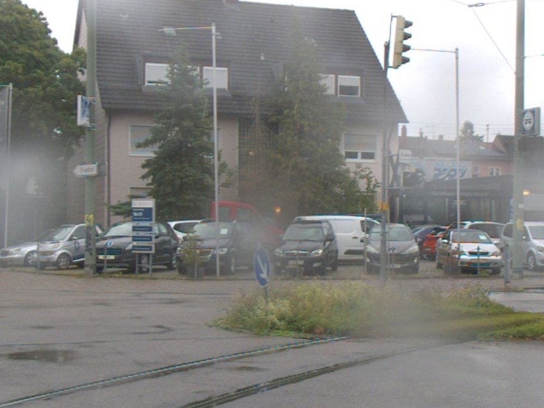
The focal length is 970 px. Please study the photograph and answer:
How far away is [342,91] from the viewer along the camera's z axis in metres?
55.8

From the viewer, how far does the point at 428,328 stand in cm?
1345

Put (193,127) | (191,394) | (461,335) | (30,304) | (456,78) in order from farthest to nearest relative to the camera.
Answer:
(193,127) → (456,78) → (30,304) → (461,335) → (191,394)

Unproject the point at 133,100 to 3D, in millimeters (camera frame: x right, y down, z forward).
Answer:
(-6735, -4800, 46881)

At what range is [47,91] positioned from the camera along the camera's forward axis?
41.9 m

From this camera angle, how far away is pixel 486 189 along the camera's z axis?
172 feet

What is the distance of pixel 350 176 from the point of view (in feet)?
155

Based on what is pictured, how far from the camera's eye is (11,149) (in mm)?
39081

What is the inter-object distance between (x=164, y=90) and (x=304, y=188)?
26.6ft

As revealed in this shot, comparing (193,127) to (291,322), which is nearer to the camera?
(291,322)

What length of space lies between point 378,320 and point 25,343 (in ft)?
17.2

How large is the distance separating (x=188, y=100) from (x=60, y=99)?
220 inches

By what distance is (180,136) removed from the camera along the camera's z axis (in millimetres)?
41865

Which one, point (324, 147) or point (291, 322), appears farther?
point (324, 147)

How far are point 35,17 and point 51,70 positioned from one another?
300cm

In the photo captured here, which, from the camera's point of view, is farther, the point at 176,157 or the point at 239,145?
the point at 239,145

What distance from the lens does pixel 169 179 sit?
42057mm

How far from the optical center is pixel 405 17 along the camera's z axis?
22.3 meters

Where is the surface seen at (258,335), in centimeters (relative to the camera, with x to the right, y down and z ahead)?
(-19, 185, 1418)

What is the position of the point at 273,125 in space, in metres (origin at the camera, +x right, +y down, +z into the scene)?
(0.09, -3.85, 49.66)

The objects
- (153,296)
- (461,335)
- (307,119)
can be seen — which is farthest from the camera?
(307,119)

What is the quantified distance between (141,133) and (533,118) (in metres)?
22.8

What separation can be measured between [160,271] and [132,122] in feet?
57.6
